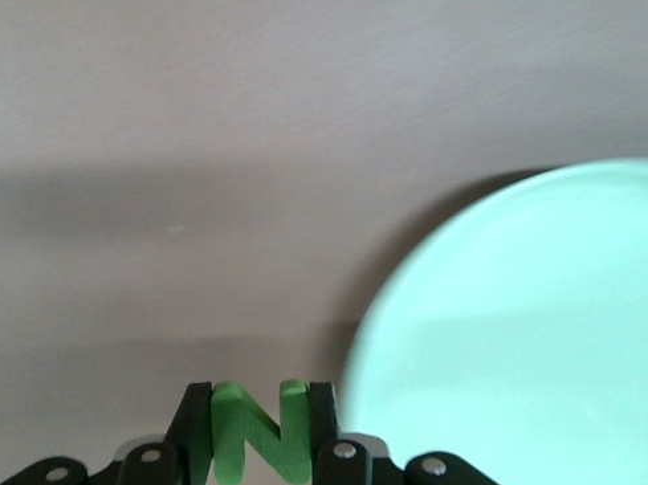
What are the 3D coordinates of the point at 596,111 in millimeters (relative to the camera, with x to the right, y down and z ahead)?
(112, -54, 214)

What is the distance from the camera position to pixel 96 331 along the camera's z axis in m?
0.211

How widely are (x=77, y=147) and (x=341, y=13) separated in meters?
0.116

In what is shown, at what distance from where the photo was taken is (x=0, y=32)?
0.603 feet

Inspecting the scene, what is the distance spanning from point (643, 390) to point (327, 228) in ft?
0.516

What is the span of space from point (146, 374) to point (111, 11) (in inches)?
5.82

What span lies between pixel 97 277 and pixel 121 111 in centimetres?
6.8

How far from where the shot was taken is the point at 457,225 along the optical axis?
195mm

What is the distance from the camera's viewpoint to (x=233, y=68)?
0.196 meters

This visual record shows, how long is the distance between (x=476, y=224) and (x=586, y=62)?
0.264 ft

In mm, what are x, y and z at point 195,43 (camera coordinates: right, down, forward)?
(-50, -77, 192)

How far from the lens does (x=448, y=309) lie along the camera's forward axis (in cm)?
21.7

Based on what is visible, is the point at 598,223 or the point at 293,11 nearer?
the point at 293,11

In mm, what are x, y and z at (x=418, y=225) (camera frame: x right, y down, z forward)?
(39, -7, 215)

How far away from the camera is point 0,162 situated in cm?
19.3

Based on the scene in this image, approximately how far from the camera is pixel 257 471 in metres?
0.231

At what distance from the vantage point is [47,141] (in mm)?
194

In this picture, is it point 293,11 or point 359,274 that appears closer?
point 293,11

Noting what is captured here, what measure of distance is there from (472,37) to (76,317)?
0.197 metres

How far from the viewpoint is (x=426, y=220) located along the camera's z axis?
21.5 centimetres
